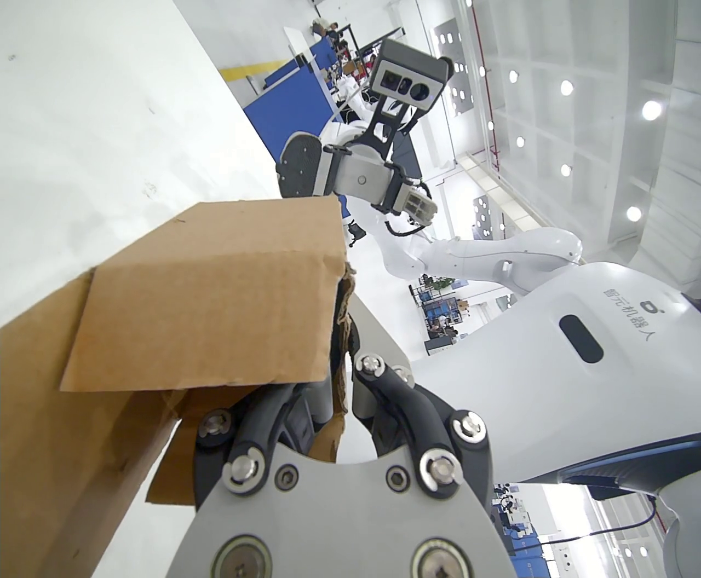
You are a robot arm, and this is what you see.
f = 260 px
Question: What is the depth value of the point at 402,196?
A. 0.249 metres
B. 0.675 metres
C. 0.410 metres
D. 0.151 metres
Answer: A.

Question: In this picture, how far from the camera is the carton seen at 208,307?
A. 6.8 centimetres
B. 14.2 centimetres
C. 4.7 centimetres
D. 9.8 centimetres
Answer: A.

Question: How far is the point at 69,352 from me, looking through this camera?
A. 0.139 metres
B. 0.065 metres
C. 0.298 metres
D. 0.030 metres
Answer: B.

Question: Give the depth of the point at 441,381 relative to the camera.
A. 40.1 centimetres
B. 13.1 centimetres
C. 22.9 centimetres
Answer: A.

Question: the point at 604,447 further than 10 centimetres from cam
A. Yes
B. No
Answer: A.

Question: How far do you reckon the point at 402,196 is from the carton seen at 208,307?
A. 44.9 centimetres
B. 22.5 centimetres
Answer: B.

